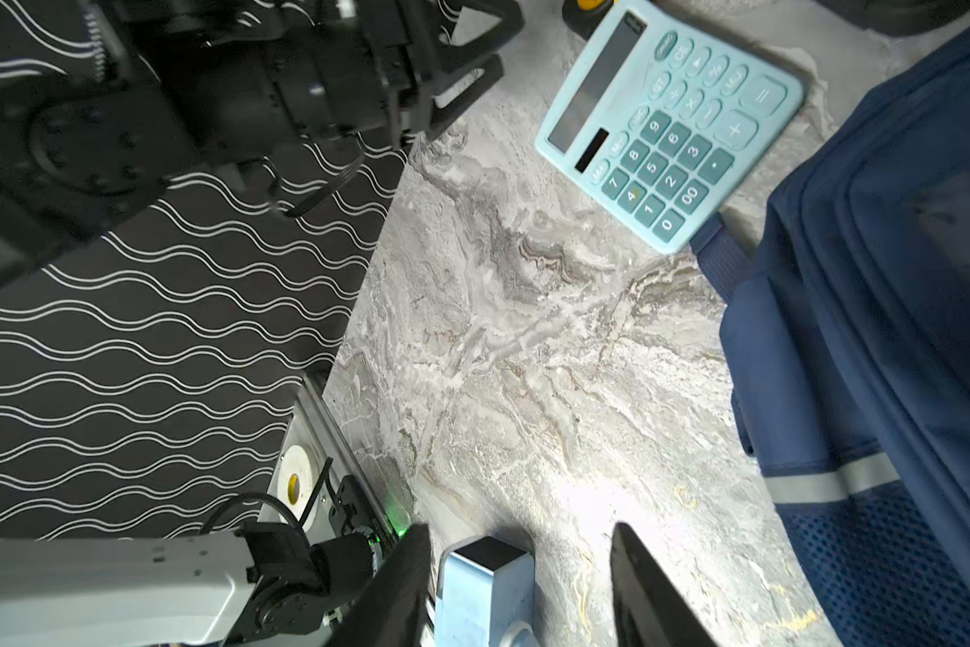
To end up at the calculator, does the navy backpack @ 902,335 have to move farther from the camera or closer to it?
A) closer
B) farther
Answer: B) farther
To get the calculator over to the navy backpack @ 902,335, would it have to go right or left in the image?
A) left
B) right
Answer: B) right
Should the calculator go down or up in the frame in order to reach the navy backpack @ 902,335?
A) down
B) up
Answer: A) down
